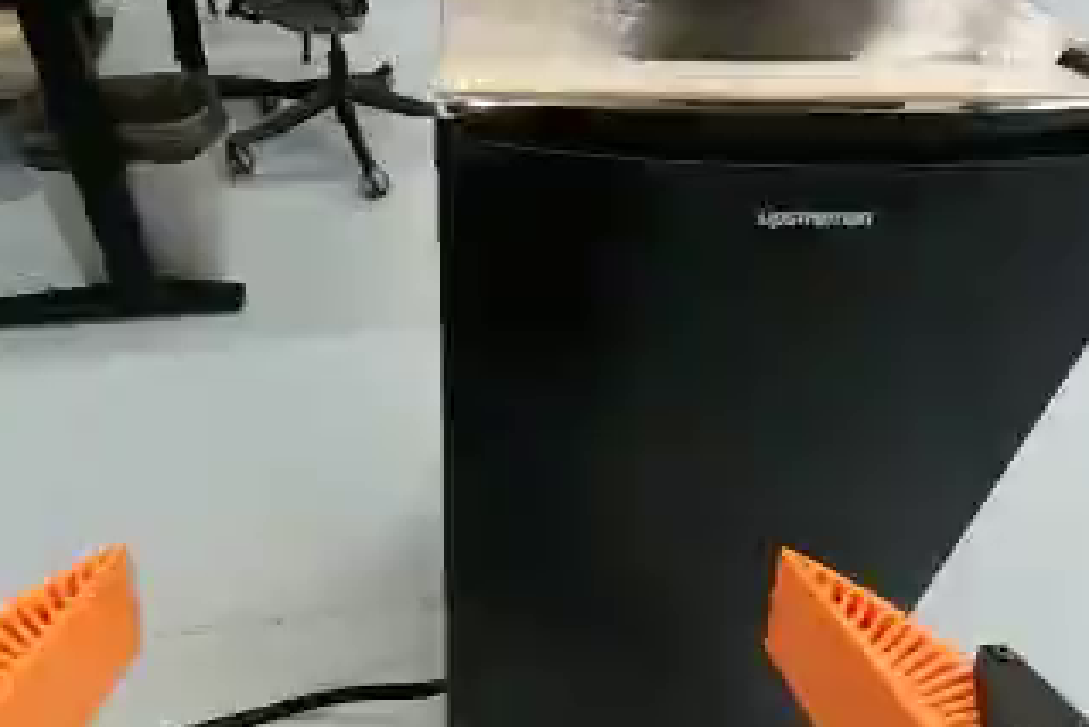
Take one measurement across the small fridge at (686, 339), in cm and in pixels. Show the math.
Physical size: about 44.8 cm
Edge pixels: (445, 339), (1087, 339)
Size in pixels = 1087 - 445 = 642 px
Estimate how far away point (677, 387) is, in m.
0.591
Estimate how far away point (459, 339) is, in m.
0.571
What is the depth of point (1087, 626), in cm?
107.8
